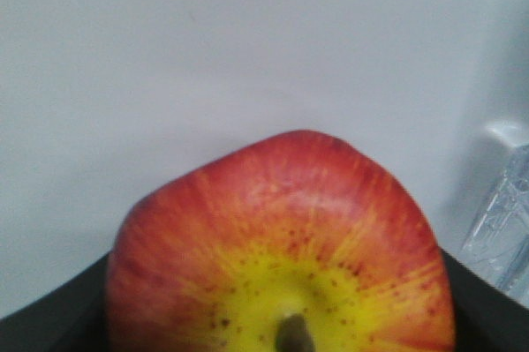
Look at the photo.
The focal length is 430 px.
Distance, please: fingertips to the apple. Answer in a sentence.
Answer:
The straight-line distance between the gripper tips and the apple is 44 mm.
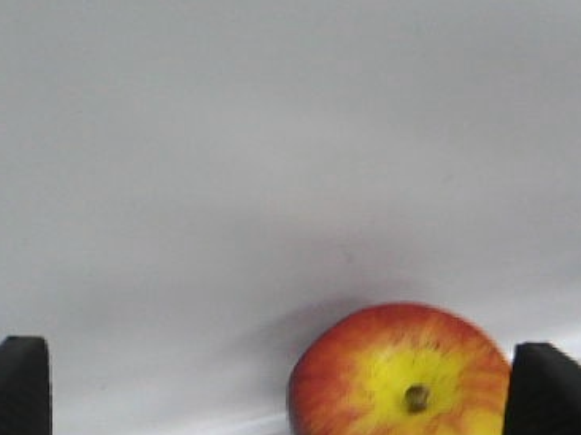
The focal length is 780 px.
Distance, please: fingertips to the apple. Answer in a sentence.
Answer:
The straight-line distance between the gripper tips and the apple is 90 mm.
